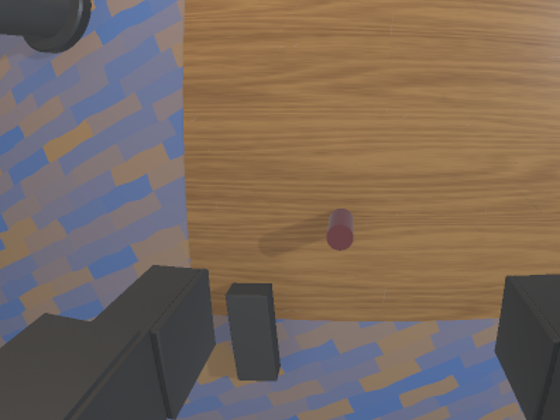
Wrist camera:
> the box @ (253, 331) or the cylinder @ (340, 230) nearer to camera
The cylinder.
> What distance separates the box @ (253, 331) from the cylinder @ (340, 230)?
Approximately 0.148 meters.
> Can you measure the spot at (241, 279) to the spot at (217, 310)?
Approximately 0.048 meters.
> What depth does the camera see the spot at (198, 131) at?
Approximately 0.453 meters.
> Can you estimate how far the spot at (64, 278) is from the spot at (137, 117)?
Approximately 0.221 meters.
> camera-to-spot at (64, 278) minus camera-to-spot at (368, 107)?
Approximately 0.103 meters.
> Please report the distance between the lens and the spot at (137, 117).
Approximately 0.461 meters.
> Depth reading at the spot at (241, 279)?
Approximately 0.486 meters.
